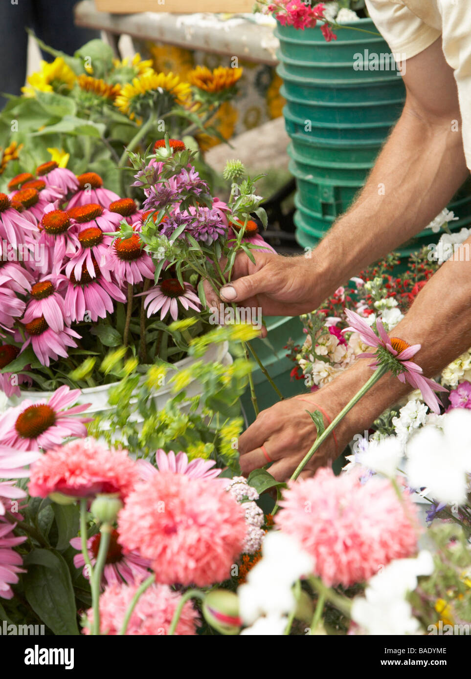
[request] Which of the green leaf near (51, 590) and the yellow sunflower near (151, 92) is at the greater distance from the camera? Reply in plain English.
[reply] The yellow sunflower is the farther one.
